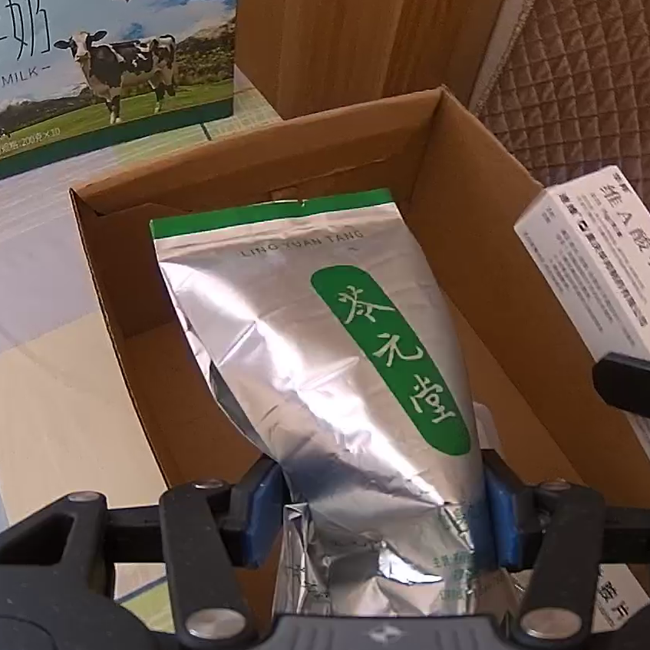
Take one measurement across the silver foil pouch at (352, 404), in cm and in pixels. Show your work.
Real size ≈ 5.5 cm
Edge pixels: (251, 439), (464, 367)
Apparent size = sqrt((464 - 251)^2 + (439 - 367)^2) = 225 px
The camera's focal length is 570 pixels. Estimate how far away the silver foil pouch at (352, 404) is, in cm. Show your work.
Distance = focal length * real size / apparent size = 570 * 5.5 / 225 = 13.9 cm
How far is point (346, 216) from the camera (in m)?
0.168
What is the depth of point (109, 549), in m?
0.086
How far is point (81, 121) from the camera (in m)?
0.384
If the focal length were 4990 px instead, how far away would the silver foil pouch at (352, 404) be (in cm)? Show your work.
Distance = focal length * real size / apparent size = 4990 * 5.5 / 225 = 122.0 cm
